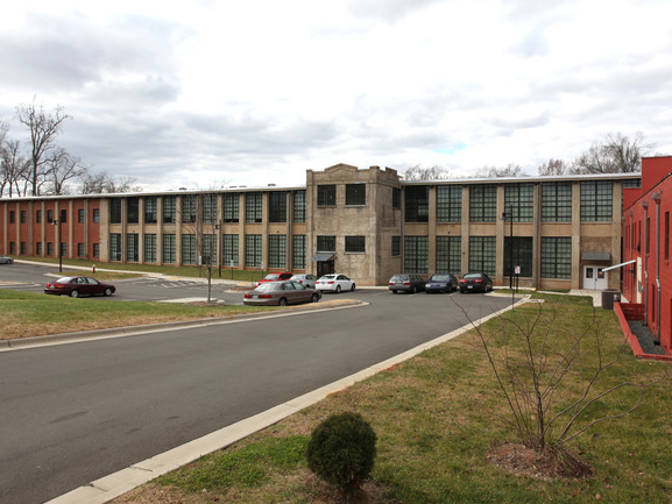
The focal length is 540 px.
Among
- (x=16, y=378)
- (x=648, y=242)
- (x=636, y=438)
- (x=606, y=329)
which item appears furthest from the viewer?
(x=648, y=242)

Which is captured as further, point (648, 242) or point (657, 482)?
point (648, 242)

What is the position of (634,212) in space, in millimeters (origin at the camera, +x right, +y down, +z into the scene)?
(17311, -2301, 31153)

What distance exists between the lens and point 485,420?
24.5 feet

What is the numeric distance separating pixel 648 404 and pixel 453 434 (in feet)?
11.2

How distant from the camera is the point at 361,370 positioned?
1135 centimetres

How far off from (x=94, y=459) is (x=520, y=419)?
548cm

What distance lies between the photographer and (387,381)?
9.84m

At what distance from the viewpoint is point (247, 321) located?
19.2m

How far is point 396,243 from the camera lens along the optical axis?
49801mm

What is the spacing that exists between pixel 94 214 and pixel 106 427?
212 feet

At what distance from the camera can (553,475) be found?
18.0 feet

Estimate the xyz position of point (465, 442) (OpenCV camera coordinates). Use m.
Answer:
(1.58, 2.33, 6.54)

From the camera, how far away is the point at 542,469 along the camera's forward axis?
5.62 metres

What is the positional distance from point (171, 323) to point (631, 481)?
47.3 ft

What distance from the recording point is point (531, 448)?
6027mm

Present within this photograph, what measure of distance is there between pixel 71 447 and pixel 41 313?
10.9m

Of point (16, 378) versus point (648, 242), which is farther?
point (648, 242)

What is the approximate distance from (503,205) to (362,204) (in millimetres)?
12074

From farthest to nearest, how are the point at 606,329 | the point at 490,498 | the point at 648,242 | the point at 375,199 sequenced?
the point at 375,199, the point at 648,242, the point at 606,329, the point at 490,498

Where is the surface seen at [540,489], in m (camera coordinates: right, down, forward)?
(1.98, 2.30, 5.18)

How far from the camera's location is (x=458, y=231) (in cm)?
4807

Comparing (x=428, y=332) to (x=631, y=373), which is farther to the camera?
(x=428, y=332)
